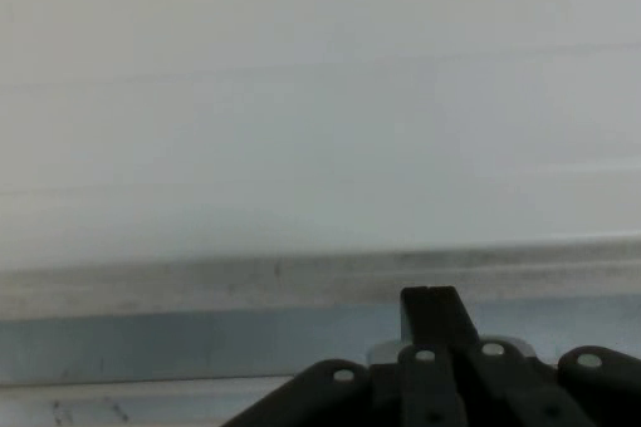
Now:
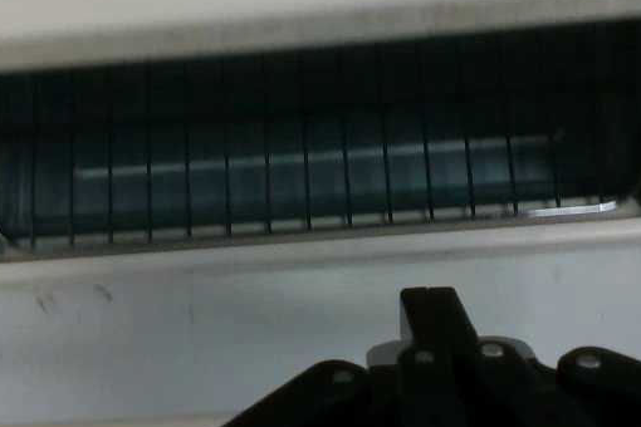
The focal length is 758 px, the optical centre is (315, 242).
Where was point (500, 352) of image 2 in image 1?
on the gripper
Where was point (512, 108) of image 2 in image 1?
hidden
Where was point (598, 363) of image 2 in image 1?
on the gripper
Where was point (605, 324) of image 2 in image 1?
out of view
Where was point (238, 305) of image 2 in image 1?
out of view
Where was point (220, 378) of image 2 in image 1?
out of view
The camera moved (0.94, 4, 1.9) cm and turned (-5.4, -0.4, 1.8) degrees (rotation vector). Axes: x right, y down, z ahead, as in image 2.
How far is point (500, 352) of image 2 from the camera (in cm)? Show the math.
Match in image 1: it moves with the camera, so can't triangulate
Depth ≈ 14.7 cm
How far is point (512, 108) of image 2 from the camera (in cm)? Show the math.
Match in image 1: hidden, so can't triangulate
Depth ≈ 48.0 cm
